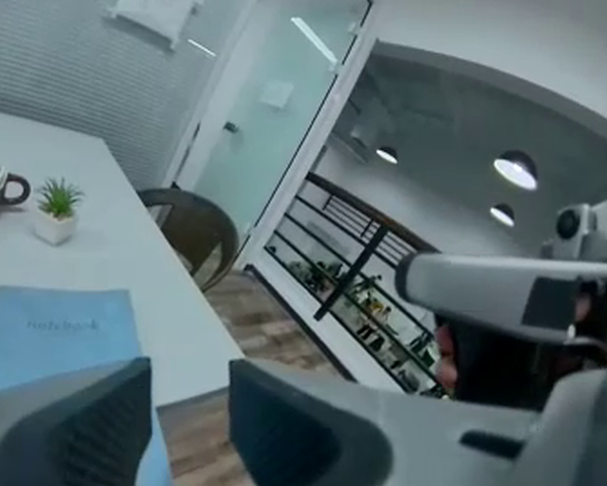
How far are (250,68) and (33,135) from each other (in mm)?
2131

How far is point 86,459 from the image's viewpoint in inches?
2.06

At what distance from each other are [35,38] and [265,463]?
1.297m

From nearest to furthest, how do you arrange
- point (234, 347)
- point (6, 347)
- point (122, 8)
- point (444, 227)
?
point (6, 347)
point (234, 347)
point (122, 8)
point (444, 227)

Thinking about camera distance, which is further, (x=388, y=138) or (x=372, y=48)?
(x=388, y=138)

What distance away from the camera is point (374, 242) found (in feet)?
6.201

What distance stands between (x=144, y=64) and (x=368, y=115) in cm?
431.9

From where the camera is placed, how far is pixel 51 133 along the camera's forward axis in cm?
54.5

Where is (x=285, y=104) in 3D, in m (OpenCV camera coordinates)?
(-0.086, -1.064, 2.005)

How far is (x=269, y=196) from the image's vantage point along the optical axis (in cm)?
207.0

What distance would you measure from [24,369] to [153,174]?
131.0cm

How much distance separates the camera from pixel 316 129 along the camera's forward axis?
6.241ft

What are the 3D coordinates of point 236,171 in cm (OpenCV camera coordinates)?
(-54.1, -61.0, 222.4)

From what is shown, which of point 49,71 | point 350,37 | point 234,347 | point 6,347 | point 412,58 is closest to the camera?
point 6,347

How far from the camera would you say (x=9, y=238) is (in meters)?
0.212

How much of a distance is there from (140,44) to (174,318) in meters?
1.171

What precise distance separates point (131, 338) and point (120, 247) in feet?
0.625

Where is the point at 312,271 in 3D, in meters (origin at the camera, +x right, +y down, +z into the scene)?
(0.083, 0.245, 2.483)

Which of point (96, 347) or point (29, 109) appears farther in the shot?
point (29, 109)

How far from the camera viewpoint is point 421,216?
4850mm

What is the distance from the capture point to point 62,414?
46mm

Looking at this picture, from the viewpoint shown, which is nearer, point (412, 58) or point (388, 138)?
point (412, 58)

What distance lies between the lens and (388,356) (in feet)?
6.822
